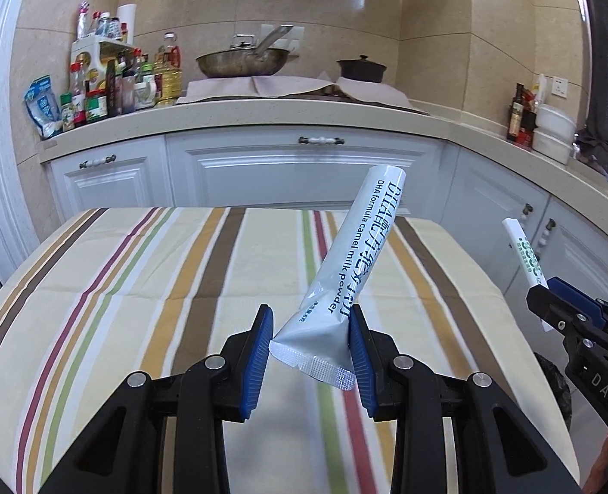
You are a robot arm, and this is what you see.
The distance from the camera to the silver sachet near x=353, y=266 comes out to 12.3 cm.
The distance from the camera to the bench near x=108, y=296 comes out to 25.2 cm.
The distance from the camera to the surface at x=206, y=31 comes out to 78.6 cm.
The distance from the camera to the surface at x=132, y=98 comes out to 53.8 cm.
The distance from the camera to the surface at x=400, y=134 comes out to 66.4 cm.
The distance from the camera to the surface at x=520, y=386 comes out to 17.1 cm.
